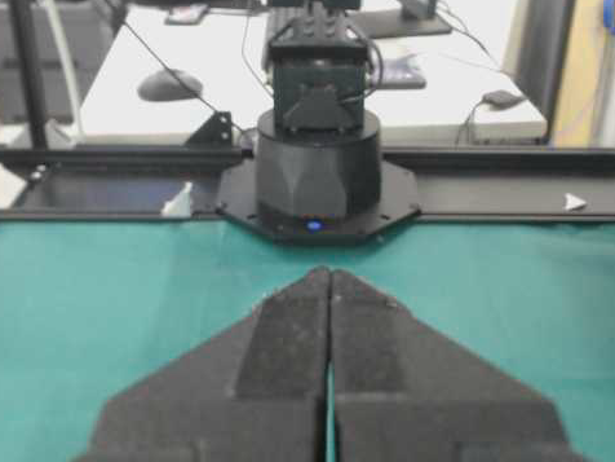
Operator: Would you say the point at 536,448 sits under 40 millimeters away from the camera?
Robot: nope
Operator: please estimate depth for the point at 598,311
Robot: approx. 701 millimeters
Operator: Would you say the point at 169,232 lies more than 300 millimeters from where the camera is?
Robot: yep
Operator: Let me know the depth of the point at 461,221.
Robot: approx. 847 millimeters
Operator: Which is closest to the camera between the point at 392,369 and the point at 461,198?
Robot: the point at 392,369
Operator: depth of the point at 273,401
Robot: approx. 96 millimeters
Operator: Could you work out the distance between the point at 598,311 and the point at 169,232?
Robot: approx. 403 millimeters
